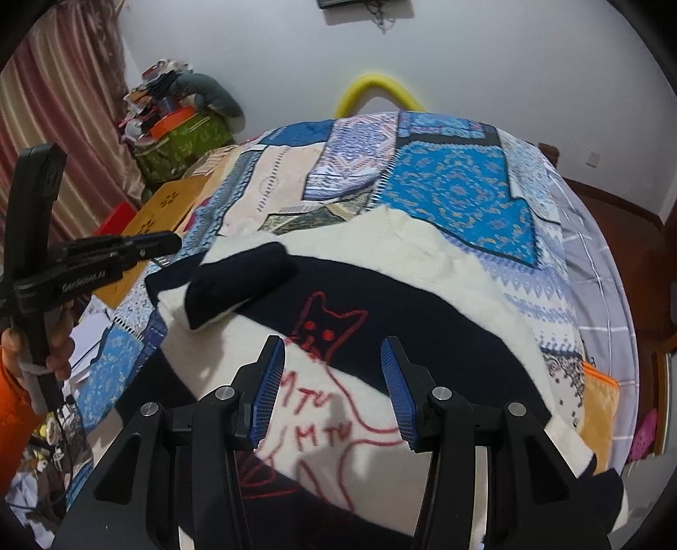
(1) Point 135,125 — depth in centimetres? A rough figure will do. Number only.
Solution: 118
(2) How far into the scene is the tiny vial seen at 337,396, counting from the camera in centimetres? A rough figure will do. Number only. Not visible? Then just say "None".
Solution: None
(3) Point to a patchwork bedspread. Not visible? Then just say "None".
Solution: 457,186
